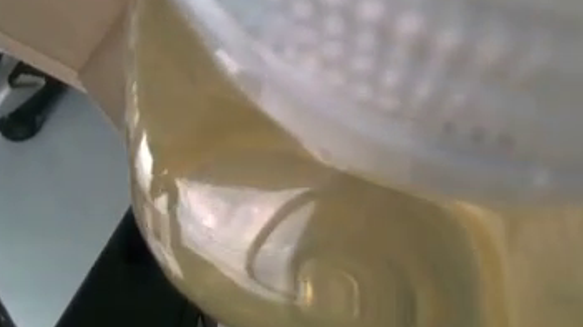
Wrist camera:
Estimate depth: the point at 112,209. Use cm. Write numbers in words.
one hundred eighty-six centimetres
Estimate the distance that separates the point at 27,105 and the point at 30,211. Use cm. Write numbers in words.
forty-six centimetres
Let me know the depth of the point at 68,284. Use cm. Write numbers in words.
one hundred eighty-four centimetres
Could you estimate how far the point at 110,151 is from the camera, in cm? Write numbers in words.
one hundred ninety-eight centimetres
depth from camera for the point at 30,166
Use cm. Write numbers in words.
two hundred twenty-seven centimetres
